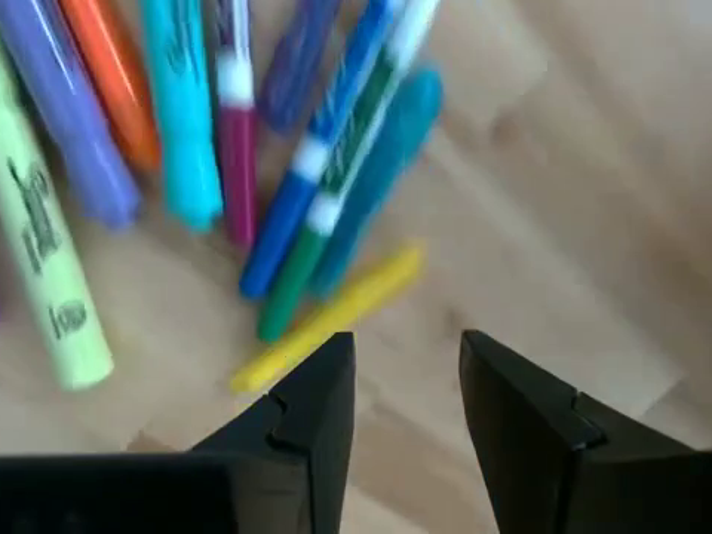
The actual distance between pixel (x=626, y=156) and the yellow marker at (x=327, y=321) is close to one hundred thirty-three millimetres.
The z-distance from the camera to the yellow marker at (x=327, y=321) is one hundred eighty millimetres.
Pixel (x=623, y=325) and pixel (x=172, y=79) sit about two hundred one millimetres from each other.
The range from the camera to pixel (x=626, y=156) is one hundred eighty-five millimetres.
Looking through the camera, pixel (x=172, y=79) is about one hundred forty-six millimetres away.
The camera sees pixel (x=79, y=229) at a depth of one hundred sixty-nine millimetres.
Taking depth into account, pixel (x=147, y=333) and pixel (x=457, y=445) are one hundred forty millimetres apart.
